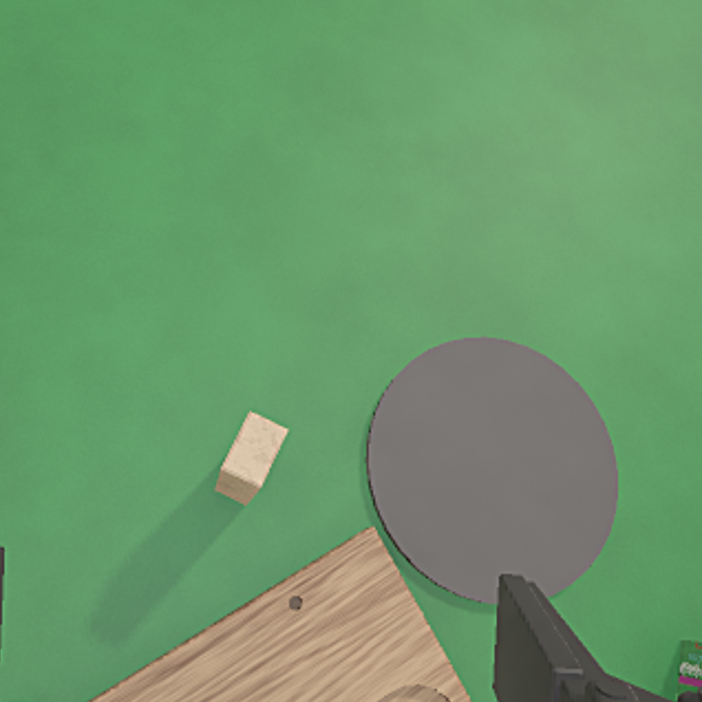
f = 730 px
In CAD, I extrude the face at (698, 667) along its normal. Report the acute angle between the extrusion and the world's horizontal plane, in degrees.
0
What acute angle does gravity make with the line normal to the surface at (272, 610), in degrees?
0
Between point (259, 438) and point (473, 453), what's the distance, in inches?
4
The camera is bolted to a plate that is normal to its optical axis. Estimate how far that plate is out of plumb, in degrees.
70
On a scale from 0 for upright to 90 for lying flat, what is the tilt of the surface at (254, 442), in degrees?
90
